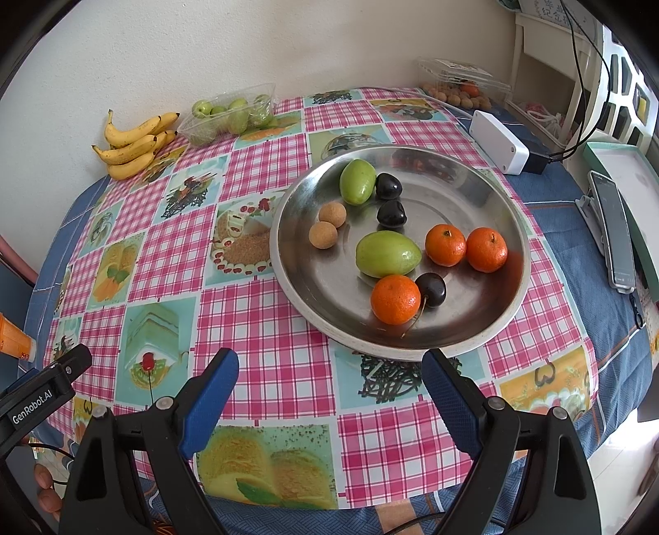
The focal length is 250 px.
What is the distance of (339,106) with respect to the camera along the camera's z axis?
0.38 m

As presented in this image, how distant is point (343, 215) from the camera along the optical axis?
228 mm

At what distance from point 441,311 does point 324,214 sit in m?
0.13

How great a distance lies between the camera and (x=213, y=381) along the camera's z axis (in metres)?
0.08

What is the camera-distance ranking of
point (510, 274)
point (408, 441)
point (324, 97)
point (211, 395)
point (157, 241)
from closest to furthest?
point (211, 395) → point (408, 441) → point (510, 274) → point (157, 241) → point (324, 97)

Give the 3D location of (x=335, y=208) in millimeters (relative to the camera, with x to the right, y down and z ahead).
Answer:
(6, -69, 225)

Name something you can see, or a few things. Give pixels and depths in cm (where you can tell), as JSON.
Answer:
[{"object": "round steel tray", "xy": [486, 329], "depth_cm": 14.4}, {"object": "white box", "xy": [498, 142], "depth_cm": 24.5}, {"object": "stand", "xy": [592, 225]}]

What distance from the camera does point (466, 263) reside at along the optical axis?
0.669 ft

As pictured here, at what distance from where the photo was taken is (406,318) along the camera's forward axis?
0.556ft

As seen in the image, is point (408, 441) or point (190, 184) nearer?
point (408, 441)

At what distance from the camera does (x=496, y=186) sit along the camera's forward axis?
0.668 ft

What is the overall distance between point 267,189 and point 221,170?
0.11 metres

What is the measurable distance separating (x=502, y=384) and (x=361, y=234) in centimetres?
18.2

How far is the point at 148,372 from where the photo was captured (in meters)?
0.19

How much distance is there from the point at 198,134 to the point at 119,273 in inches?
10.57

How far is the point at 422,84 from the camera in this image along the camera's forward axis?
397 millimetres

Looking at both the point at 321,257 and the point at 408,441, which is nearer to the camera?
the point at 408,441

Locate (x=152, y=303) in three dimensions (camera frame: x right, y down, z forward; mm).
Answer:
(-195, 23, 231)
